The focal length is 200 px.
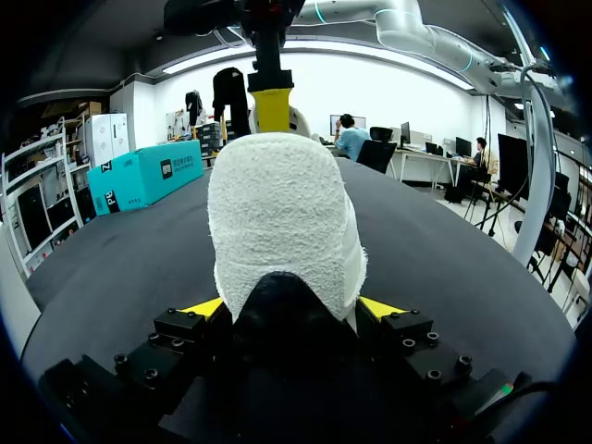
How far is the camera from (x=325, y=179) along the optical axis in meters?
0.074

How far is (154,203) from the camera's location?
0.431m

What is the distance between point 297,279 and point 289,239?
16mm

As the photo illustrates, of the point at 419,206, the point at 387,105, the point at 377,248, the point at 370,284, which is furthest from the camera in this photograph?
the point at 387,105

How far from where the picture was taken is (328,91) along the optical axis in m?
2.625

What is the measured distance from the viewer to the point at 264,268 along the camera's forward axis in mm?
75

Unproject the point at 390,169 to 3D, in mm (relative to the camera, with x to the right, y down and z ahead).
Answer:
(1661, -985, 2980)

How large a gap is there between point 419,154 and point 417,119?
0.959 m

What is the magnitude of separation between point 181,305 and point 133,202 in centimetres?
45.0

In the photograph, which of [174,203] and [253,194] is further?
[174,203]

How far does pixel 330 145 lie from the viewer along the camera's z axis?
2.633 metres

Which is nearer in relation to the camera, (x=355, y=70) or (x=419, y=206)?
(x=419, y=206)

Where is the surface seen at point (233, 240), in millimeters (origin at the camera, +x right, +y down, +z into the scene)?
(-24, 5, 76)

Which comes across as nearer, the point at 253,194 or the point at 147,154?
the point at 253,194

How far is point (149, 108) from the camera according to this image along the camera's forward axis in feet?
7.930

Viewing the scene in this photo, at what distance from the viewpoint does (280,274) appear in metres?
0.074

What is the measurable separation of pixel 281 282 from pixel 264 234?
0.020 m

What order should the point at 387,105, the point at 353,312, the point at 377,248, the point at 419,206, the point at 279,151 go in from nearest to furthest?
the point at 279,151 < the point at 353,312 < the point at 377,248 < the point at 419,206 < the point at 387,105

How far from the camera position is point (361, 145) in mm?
2062

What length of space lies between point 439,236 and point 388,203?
132mm

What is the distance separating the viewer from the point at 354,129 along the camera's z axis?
6.989 ft

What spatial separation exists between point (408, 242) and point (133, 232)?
43.5cm

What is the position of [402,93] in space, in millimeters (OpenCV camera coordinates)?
(2001, -2455, 2570)
